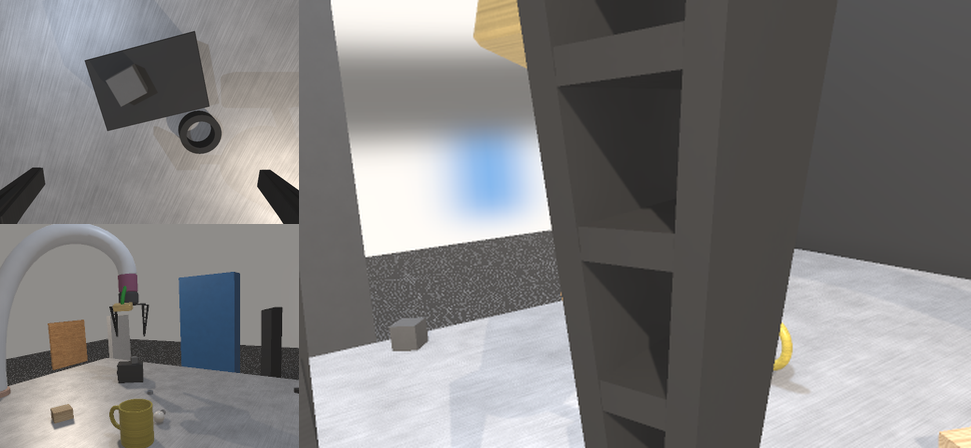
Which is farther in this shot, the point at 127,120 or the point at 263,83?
the point at 263,83

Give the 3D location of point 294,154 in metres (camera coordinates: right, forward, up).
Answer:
(0.181, 0.290, -0.053)

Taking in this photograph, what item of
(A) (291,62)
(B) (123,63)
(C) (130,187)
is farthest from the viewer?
(C) (130,187)

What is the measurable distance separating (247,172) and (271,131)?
0.06 m

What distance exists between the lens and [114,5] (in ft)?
0.81

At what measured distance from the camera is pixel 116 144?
11.42 inches

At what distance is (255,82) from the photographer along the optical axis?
267 mm

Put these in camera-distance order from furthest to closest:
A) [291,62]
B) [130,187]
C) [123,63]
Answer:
[130,187] > [291,62] > [123,63]

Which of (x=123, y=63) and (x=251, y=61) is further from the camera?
(x=251, y=61)

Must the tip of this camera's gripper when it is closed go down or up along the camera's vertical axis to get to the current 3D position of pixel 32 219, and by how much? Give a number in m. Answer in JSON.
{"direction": "down", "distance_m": 0.117}

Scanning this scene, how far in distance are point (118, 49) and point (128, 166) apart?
14.6 centimetres

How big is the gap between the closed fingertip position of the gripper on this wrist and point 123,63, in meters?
0.11

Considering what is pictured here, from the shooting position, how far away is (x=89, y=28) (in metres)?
0.25

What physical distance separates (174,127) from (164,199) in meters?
0.10

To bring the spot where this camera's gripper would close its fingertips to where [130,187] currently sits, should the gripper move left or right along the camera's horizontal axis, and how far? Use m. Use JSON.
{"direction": "left", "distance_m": 0.026}

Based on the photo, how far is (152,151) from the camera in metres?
0.29

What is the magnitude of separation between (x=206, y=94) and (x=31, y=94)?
20.2 cm

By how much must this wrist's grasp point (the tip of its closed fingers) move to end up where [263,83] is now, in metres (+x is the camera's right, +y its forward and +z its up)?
(0.130, 0.153, 0.065)

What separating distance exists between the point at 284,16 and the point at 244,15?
0.04 meters

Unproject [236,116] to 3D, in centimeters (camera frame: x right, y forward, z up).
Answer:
(10.4, 27.8, -0.5)

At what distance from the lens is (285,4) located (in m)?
0.24

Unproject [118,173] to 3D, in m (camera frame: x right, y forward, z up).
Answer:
(-0.040, 0.301, -0.080)

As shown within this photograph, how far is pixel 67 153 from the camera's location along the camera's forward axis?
294 millimetres

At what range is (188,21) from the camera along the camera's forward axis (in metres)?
0.25

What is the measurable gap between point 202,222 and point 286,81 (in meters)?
0.21

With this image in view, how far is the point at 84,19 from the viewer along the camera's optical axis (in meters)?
0.25
